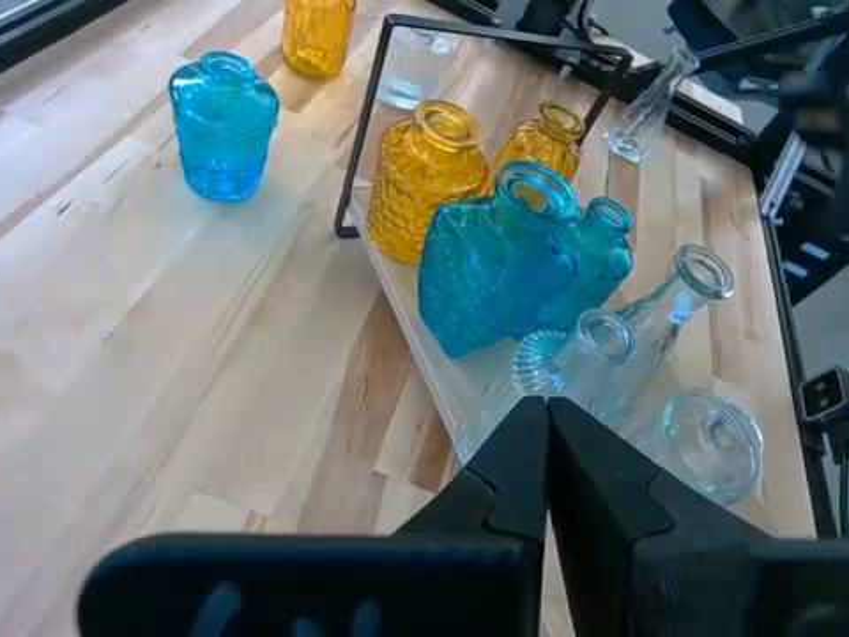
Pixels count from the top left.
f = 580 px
Input: Which of the two gets the larger horizontal pixel coordinate, the teal-blue vase at (225,99) or the amber vase at (430,174)?
Output: The amber vase
Input: Seen from behind a backlit sign showing this photo, does the amber vase at (430,174) appear to the left or right of the teal-blue vase at (225,99)?
Output: Left
